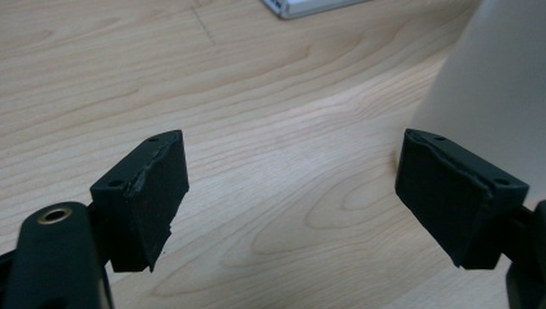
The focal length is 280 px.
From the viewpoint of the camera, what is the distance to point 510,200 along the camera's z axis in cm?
6.7

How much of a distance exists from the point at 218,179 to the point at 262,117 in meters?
0.052

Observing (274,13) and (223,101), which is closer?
(223,101)

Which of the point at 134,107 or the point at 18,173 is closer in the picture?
the point at 18,173

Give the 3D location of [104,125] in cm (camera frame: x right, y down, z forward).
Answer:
(-10.3, -1.8, 17.1)

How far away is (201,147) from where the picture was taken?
0.542 ft

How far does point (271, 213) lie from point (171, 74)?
0.413 feet

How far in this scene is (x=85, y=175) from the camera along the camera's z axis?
0.151 metres

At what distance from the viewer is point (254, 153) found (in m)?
0.165

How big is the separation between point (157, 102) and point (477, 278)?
20.3 centimetres

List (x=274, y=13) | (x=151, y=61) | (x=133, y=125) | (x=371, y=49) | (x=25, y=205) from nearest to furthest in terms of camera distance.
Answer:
(x=25, y=205)
(x=133, y=125)
(x=151, y=61)
(x=371, y=49)
(x=274, y=13)

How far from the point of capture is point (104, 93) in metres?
0.186

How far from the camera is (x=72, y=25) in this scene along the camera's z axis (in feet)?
0.744

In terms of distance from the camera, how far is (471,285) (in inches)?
5.07

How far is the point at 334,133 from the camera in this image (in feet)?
0.580

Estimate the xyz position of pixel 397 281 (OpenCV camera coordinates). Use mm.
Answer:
(57, 58, 128)

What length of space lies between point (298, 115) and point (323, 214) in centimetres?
6.9

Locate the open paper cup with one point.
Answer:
[496,97]
